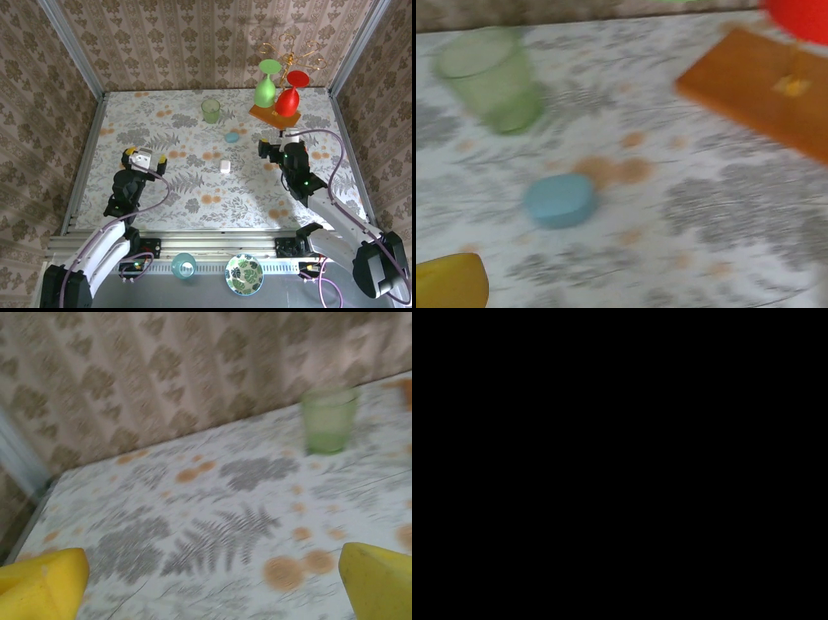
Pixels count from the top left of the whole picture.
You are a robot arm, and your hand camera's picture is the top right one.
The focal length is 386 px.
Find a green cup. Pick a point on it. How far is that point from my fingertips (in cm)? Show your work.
Where the fingertips would meet: pixel (678, 270), depth ≈ 9.3 cm
Green cup: pixel (489, 78), depth ≈ 34.4 cm
Forward = object depth - fingertip depth = 34.4 - 9.3 = 25.1 cm
Right of the fingertips ≈ -16.6 cm
Down from the fingertips ≈ -7.7 cm
Distance = sqrt(forward^2 + right^2 + down^2) = sqrt(25.1^2 + (-16.6)^2 + (-7.7)^2) = 31.1 cm
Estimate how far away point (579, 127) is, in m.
0.41
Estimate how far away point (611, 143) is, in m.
0.38
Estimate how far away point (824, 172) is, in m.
0.33
